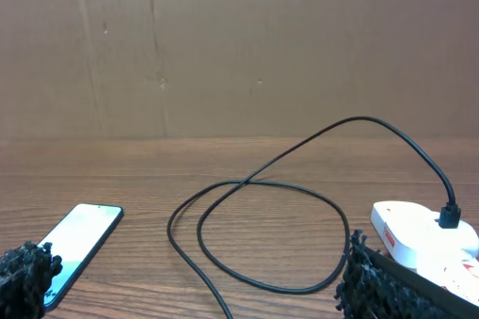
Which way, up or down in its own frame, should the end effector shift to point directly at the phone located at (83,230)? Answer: In the gripper frame, pointing straight at the phone located at (83,230) requires the gripper to move down.
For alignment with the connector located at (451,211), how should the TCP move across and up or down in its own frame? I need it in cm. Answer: The gripper should go 22.2 cm right and 9.2 cm down.
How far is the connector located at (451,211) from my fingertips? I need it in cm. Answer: 28.4 cm in a straight line.
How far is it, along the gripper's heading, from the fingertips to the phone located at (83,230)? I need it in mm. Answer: Around 236 mm forward.
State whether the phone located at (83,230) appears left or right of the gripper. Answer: Left, judging by the image.
